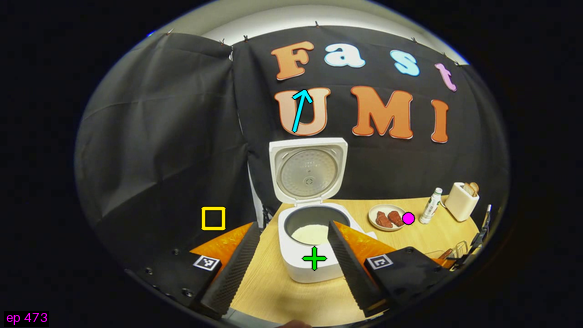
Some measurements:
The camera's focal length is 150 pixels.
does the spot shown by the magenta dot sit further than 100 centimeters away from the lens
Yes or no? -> No.
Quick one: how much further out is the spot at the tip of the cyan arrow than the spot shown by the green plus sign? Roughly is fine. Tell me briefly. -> by 48 centimeters
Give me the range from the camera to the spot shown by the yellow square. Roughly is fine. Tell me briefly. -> Maybe 70 centimeters.
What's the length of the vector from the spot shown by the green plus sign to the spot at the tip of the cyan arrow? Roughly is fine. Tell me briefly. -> Best guess: 85 centimeters.
